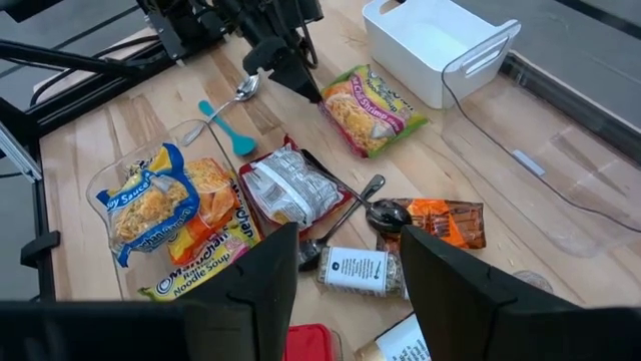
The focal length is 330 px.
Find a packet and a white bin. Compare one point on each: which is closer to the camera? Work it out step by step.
Packet: pixel (374, 108), depth ≈ 45.6 cm
White bin: pixel (441, 45), depth ≈ 53.6 cm
Depths: 45.6 < 53.6
Closer: packet
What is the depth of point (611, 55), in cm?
154.9
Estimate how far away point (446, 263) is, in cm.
7.5
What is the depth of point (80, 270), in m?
0.46
